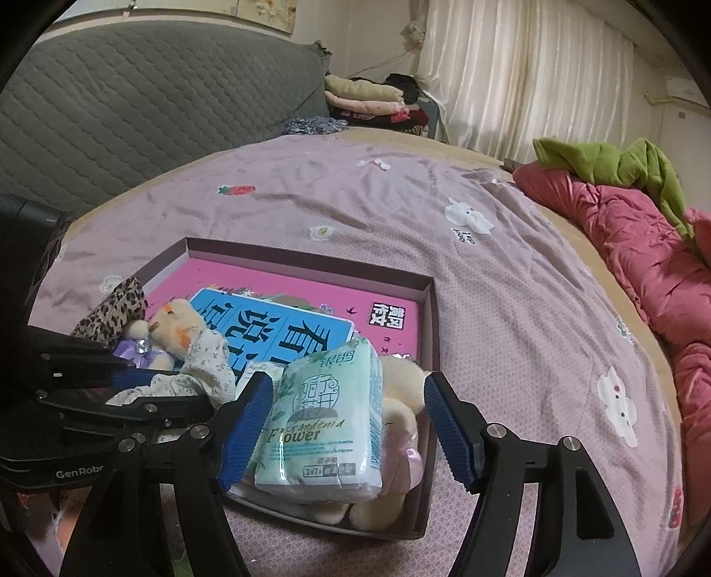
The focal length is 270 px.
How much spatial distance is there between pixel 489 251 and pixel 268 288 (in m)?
0.30

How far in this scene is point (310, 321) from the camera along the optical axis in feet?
0.80

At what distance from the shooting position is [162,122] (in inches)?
20.40

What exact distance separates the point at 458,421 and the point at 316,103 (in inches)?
69.49

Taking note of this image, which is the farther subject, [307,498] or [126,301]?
[126,301]

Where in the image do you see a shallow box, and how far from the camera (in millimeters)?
(310,262), 283 millimeters

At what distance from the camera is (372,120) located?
4.771 ft

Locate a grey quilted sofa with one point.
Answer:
(133, 97)

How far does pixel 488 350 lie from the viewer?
226mm

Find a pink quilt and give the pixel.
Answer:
(644, 239)

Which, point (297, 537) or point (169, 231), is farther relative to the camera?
point (169, 231)

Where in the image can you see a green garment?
(613,164)

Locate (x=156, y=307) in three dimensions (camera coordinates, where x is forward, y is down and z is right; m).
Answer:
(0.234, 0.004, -0.203)

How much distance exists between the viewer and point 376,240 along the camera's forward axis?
1.121 ft

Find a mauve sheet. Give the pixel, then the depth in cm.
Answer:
(400, 213), 42.0 cm

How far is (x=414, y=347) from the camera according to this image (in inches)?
8.87

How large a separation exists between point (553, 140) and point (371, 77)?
80.73 inches

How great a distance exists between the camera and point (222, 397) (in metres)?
0.14

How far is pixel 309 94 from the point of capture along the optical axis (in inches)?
46.25

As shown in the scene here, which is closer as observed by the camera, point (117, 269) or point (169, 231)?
point (117, 269)

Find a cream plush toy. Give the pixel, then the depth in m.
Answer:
[400,394], 0.145 m

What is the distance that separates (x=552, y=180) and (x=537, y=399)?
81.2cm

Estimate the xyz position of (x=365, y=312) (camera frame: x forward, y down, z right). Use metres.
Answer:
(0.257, 0.008, 0.013)
